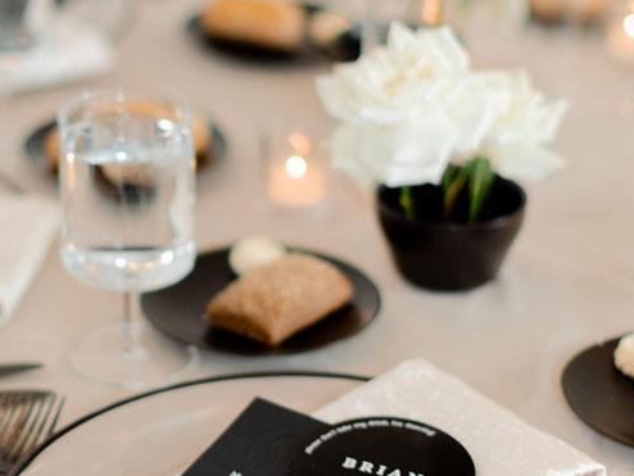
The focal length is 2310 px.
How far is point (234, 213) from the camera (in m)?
1.663
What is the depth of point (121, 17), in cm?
204.7
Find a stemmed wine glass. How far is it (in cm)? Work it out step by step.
Location: (126, 222)
Opposite edges: (123, 90), (130, 385)
Span in the image = sqrt((130 - 123)**2 + (385 - 90)**2) = 295 px
Real span ~ 18.1 cm
Distance = focal length * real span / span in the image = 2310 * 18.1 / 295 = 141.7 cm
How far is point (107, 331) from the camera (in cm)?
149.0
